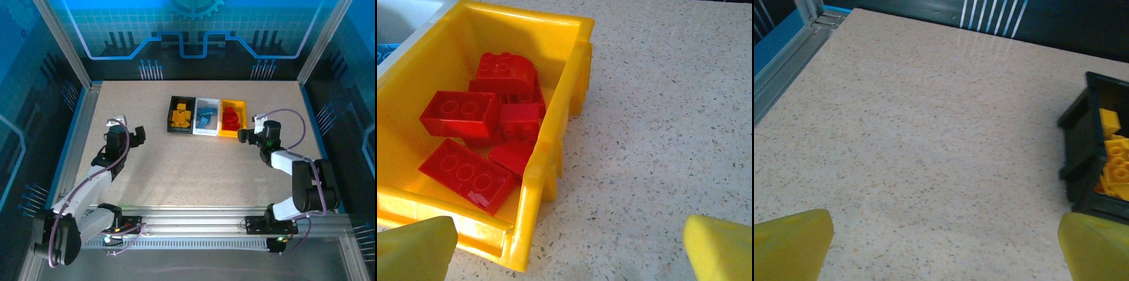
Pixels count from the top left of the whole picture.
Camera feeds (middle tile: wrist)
- How close are the fingertips to the red bricks @ (471, 134), distance-wise, in centimeters? A rough figure will do. Tell me briefly.
- Distance from the fingertips to the red bricks @ (471, 134): 11 centimetres.
